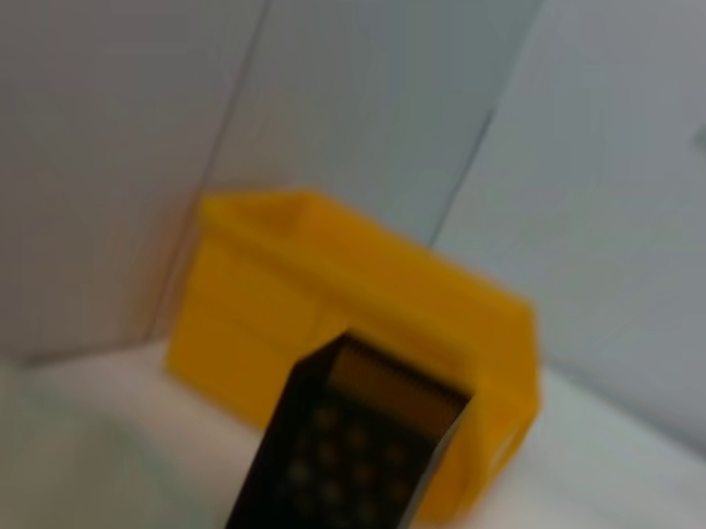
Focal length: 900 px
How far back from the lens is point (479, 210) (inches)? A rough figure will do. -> 35 inches.
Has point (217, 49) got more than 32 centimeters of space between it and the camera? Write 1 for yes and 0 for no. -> 1
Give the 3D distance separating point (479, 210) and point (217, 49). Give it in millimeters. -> 439 millimeters.
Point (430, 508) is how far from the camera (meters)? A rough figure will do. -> 0.51 meters.
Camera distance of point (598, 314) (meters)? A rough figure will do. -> 0.86 meters.
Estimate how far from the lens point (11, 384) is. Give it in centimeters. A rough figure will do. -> 38 centimeters.
